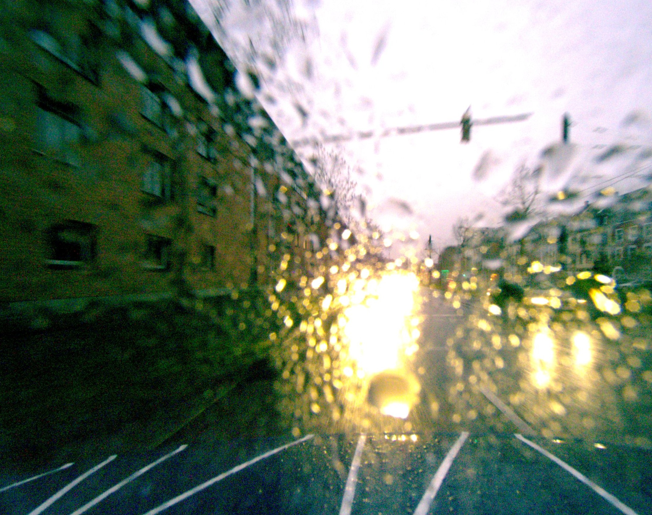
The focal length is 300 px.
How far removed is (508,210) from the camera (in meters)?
16.5

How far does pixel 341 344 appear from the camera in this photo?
286 inches

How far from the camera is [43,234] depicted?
10222 mm

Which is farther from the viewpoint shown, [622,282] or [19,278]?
[622,282]

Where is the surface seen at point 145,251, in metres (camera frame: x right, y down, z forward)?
(-7.45, -0.17, 13.85)

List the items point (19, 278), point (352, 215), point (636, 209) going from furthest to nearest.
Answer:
point (636, 209) → point (352, 215) → point (19, 278)

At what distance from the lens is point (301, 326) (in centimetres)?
998

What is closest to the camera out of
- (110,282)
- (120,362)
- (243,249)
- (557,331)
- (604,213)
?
(120,362)

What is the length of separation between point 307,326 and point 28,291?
7.88m

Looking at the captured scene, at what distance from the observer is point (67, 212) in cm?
1090

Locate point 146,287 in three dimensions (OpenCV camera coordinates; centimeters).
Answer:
(-746, 135, 1383)

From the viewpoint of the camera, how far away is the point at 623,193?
52174 mm

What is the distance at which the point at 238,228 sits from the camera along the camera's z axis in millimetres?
21884

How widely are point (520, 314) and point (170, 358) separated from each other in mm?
10275

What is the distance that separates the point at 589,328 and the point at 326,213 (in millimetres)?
14387

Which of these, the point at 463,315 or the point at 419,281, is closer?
the point at 463,315

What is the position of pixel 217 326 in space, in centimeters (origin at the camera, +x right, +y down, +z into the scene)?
(-308, 206, 919)

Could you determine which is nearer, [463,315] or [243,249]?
[463,315]

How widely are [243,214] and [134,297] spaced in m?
10.8

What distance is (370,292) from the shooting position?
17.8 meters

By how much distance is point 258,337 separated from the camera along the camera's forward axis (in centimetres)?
800

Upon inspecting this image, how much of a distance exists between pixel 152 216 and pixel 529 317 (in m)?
15.7

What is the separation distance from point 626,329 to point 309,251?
35.3 meters
